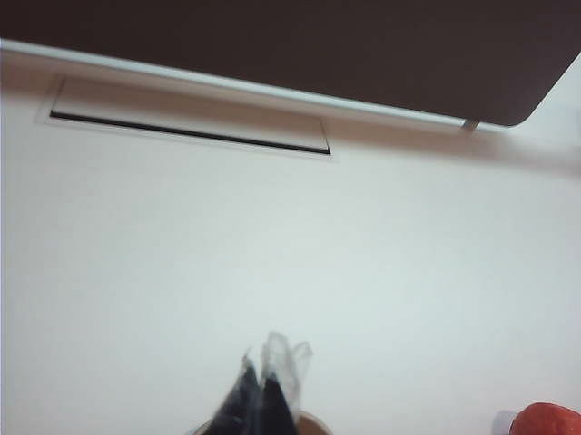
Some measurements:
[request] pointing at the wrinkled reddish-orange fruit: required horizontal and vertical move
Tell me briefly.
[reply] You'd go 211 mm to the right and 236 mm down.
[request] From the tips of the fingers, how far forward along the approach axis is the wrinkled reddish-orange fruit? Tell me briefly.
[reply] 159 mm or so.
